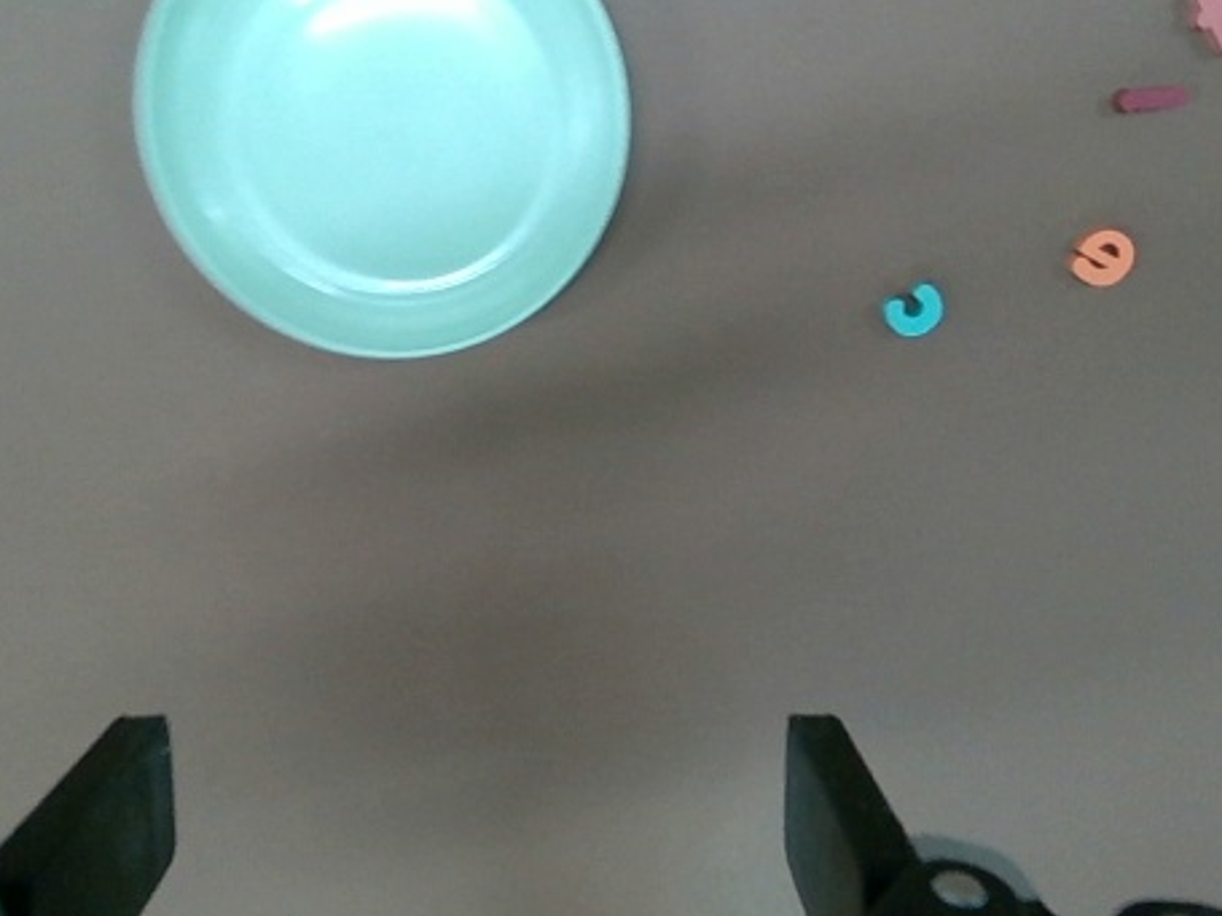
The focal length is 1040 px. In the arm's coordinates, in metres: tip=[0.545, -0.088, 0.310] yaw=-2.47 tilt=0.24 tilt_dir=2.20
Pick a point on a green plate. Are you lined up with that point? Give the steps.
Green plate: pixel (382, 92)
Where the gripper would land: (529, 263)
Gap right in the picture ≈ -0.060 m
Gap up in the picture ≈ 0.072 m
Picture right, in the arm's axes = (cos(yaw), sin(yaw)) = (cos(-2.47), sin(-2.47)) = (-0.783, -0.622)
Picture up, in the arm's axes = (-sin(yaw), cos(yaw)) = (0.622, -0.783)
Move = gap right · picture right + gap up · picture up = -0.060 · (-0.783, -0.622) + 0.072 · (0.622, -0.783) = (0.092, -0.019) m
New position = tip + move = (0.545, -0.088) + (0.092, -0.019) = (0.637, -0.107) m
Length of the move = √(0.092² + (-0.019)²) = 0.094 m
Lined up (within 0.02 m)? 0.094 ≥ 0.02, so no
